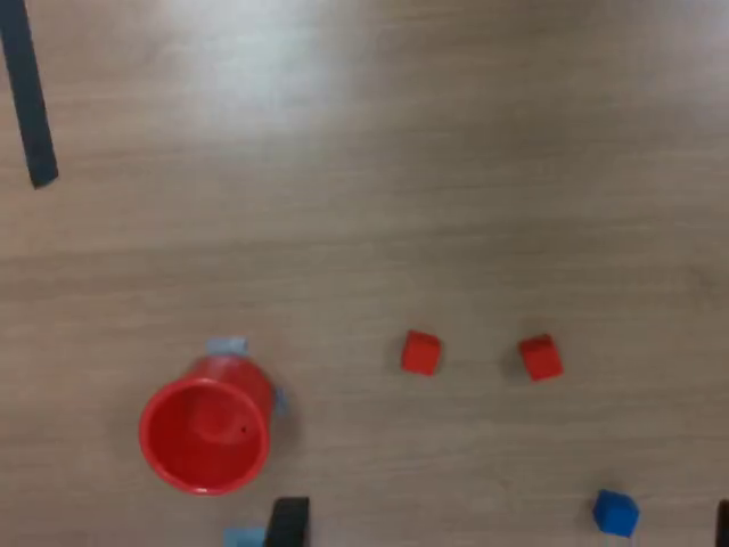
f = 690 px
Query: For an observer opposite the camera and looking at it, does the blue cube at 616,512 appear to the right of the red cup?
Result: no
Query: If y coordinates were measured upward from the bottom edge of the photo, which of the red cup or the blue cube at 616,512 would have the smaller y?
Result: the blue cube
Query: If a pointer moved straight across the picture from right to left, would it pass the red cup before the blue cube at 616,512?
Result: no
